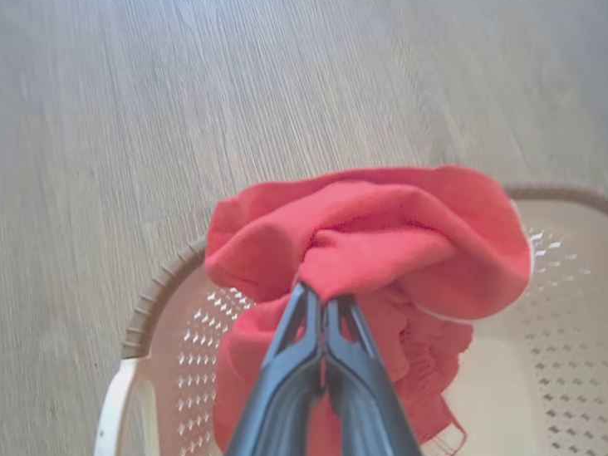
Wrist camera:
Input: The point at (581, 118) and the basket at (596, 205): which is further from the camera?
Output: The point at (581, 118).
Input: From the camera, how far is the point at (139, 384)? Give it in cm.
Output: 19 cm.
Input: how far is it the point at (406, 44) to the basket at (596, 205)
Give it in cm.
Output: 28 cm.
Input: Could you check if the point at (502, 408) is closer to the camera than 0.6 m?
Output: Yep.
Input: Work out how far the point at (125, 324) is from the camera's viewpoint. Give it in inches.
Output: 14 in.
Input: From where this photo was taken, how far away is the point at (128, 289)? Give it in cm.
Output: 36 cm.
